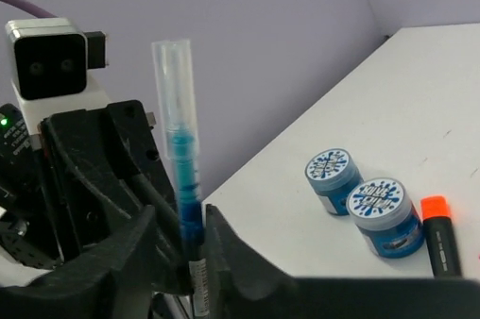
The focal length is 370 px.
remaining gripper advance to the orange-capped marker: 121 mm
sideways offset of the orange-capped marker from fingertips: Right by 270 mm
